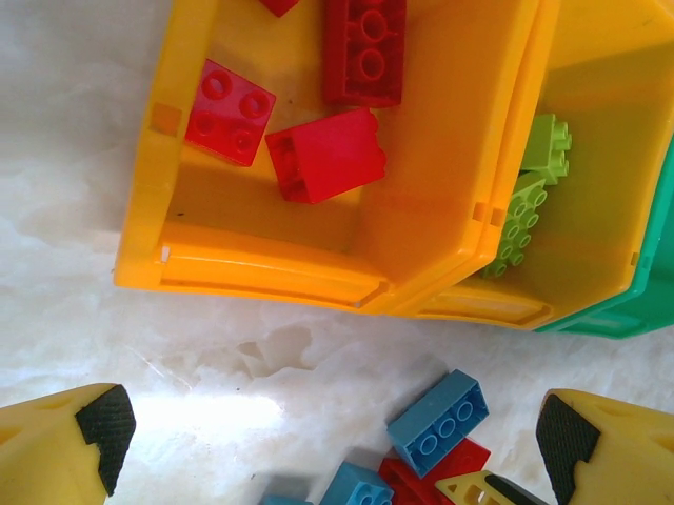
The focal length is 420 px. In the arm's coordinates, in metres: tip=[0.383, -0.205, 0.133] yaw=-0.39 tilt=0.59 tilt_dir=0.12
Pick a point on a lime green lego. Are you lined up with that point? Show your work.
Lime green lego: at (549, 144)
Where the gripper would land: (206, 289)
Gap right in the picture ≈ 0.176 m
Gap up in the picture ≈ 0.071 m
Picture right, in the arm's axes = (cos(yaw), sin(yaw)) = (cos(-0.39), sin(-0.39)) = (0.925, -0.380)
Picture up, in the arm's axes = (-sin(yaw), cos(yaw)) = (0.380, 0.925)
Move = gap right × picture right + gap up × picture up = 0.176 × (0.925, -0.380) + 0.071 × (0.380, 0.925) = (0.190, -0.001) m
Target = tip + move = (0.383, -0.205) + (0.190, -0.001) = (0.573, -0.206) m
Distance to move = √(0.190² + (-0.001)²) = 0.190 m
Lined up (within 0.02 m)? 0.190 ≥ 0.02, so no
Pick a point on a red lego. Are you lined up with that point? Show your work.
Red lego: at (233, 107)
Where the gripper would land: (206, 289)
Gap right in the picture ≈ 0.008 m
Gap up in the picture ≈ 0.079 m
Picture right, in the arm's axes = (cos(yaw), sin(yaw)) = (cos(-0.39), sin(-0.39)) = (0.925, -0.380)
Picture up, in the arm's axes = (-sin(yaw), cos(yaw)) = (0.380, 0.925)
Move = gap right × picture right + gap up × picture up = 0.008 × (0.925, -0.380) + 0.079 × (0.380, 0.925) = (0.037, 0.070) m
Target = tip + move = (0.383, -0.205) + (0.037, 0.070) = (0.420, -0.135) m
Distance to move = √(0.037² + 0.070²) = 0.079 m
Lined up (within 0.02 m)? 0.079 ≥ 0.02, so no
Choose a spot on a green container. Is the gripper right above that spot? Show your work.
Green container: at (642, 309)
Where the gripper would land: (206, 289)
Gap right in the picture ≈ 0.308 m
Gap up in the picture ≈ -0.043 m
Picture right, in the arm's axes = (cos(yaw), sin(yaw)) = (cos(-0.39), sin(-0.39)) = (0.925, -0.380)
Picture up, in the arm's axes = (-sin(yaw), cos(yaw)) = (0.380, 0.925)
Move = gap right × picture right + gap up × picture up = 0.308 × (0.925, -0.380) + (-0.043) × (0.380, 0.925) = (0.269, -0.157) m
Target = tip + move = (0.383, -0.205) + (0.269, -0.157) = (0.652, -0.362) m
Distance to move = √(0.269² + (-0.157)²) = 0.311 m
Lined up (within 0.02 m)? 0.311 ≥ 0.02, so no
